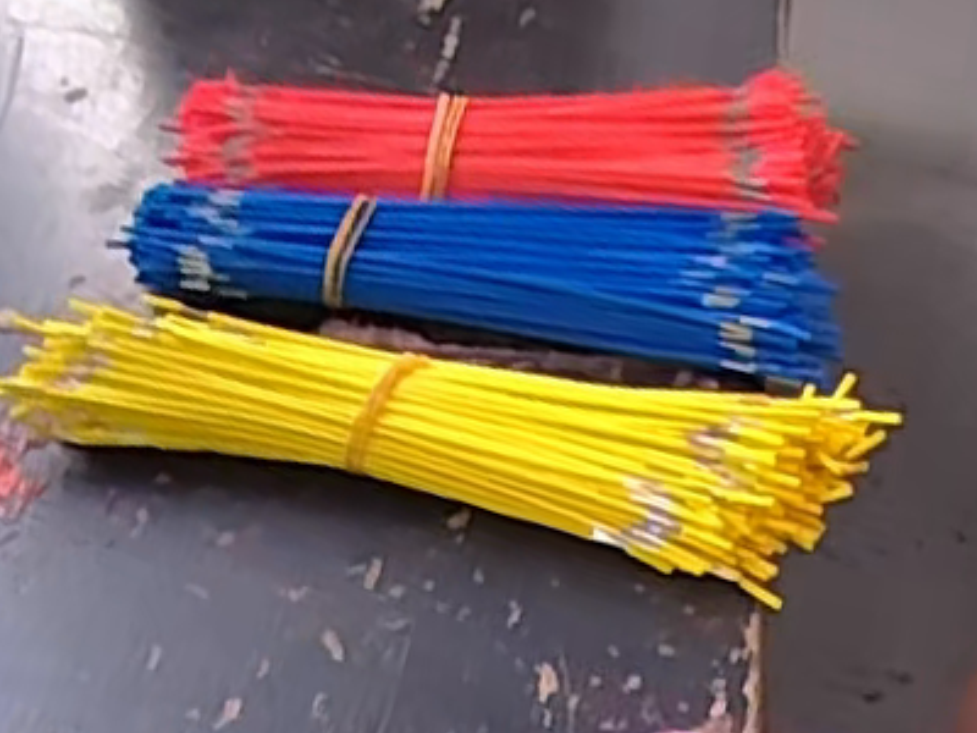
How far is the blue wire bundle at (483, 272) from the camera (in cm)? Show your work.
Endpoints: (126, 248), (836, 301)
True size ≈ 25.3 cm
Size in pixels = √((836 − 126)² + (301 − 248)²) = 712 px
Focal length ≈ 1480 px
Distance = focal length × true size ÷ size in pixels = 1480 × 25.3 ÷ 712 = 52.6 cm
